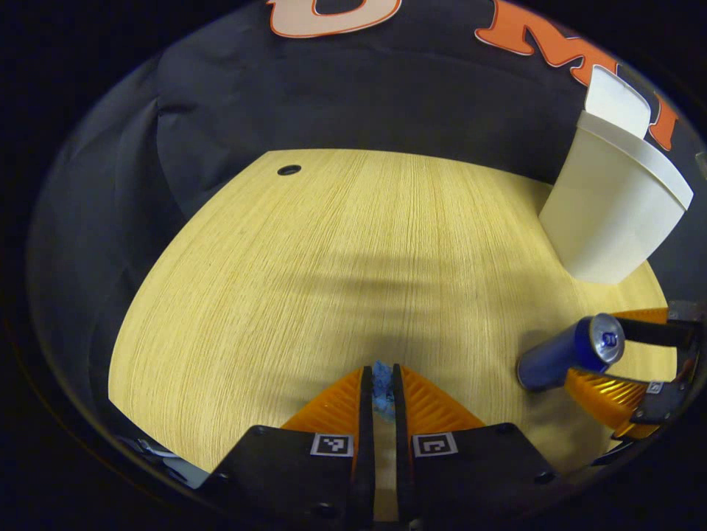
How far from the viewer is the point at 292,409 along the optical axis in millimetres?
146

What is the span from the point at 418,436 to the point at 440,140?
0.501m

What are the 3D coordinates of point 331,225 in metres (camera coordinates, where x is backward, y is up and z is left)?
(-0.270, 0.053, 0.026)

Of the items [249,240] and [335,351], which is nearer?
[335,351]

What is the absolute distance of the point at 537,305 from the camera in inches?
7.55

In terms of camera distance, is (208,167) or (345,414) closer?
(345,414)

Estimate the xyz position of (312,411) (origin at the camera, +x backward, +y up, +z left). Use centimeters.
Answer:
(-8.4, -7.2, 2.0)

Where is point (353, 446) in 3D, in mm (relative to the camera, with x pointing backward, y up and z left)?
(-57, -68, 2)

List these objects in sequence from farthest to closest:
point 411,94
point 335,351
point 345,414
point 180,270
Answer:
point 411,94
point 180,270
point 335,351
point 345,414

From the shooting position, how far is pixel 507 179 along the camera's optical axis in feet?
1.212

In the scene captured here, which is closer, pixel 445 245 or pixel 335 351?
pixel 335 351

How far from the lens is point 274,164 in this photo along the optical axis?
16.13 inches

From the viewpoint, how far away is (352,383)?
110 millimetres

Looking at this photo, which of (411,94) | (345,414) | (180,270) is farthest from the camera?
(411,94)

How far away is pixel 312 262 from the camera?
235 mm

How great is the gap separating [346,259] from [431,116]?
367mm

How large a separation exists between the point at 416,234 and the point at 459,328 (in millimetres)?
128

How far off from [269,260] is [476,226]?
25.1cm

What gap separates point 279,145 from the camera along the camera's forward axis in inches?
17.62

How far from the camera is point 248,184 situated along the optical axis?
0.361m

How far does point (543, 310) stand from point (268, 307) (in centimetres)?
27.9

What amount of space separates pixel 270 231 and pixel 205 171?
32.3 cm

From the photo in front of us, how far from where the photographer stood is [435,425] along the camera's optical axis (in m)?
0.070
